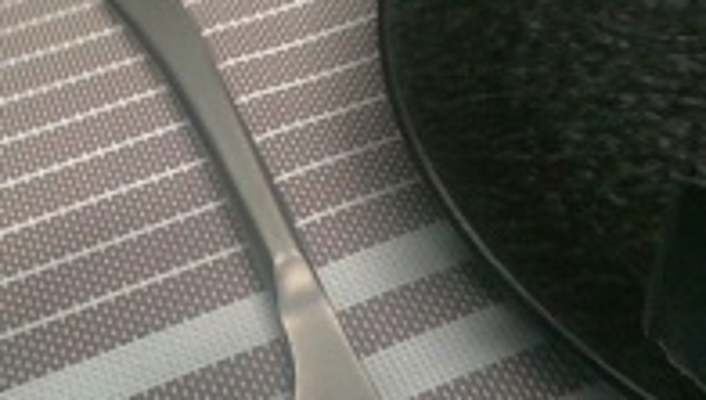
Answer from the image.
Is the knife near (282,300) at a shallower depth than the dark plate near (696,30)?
Yes.

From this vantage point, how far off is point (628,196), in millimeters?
187 millimeters.

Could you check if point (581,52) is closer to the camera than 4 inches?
No.

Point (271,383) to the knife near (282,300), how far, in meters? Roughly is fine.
0.02 meters.

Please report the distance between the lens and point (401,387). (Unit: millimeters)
169 millimeters.

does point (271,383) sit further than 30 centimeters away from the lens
No.

